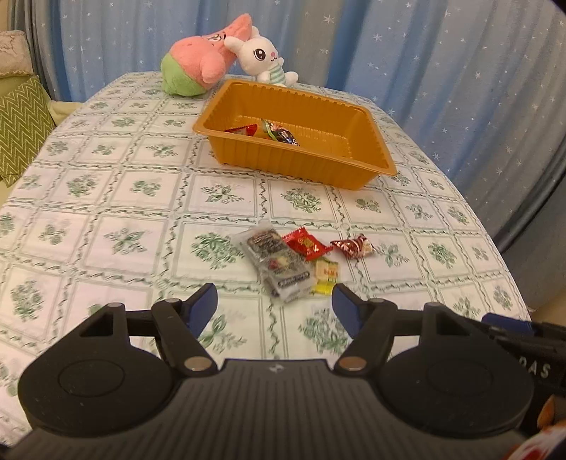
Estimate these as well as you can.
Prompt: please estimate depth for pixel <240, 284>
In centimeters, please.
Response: 24.0 centimeters

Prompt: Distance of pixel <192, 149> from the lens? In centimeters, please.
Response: 37.3 centimeters

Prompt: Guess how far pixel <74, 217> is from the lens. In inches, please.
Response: 9.7 inches

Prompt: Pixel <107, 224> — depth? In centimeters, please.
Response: 25.2 centimeters

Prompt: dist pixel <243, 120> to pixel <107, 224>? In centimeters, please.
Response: 30.5 centimeters

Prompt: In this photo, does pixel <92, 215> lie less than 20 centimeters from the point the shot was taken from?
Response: No

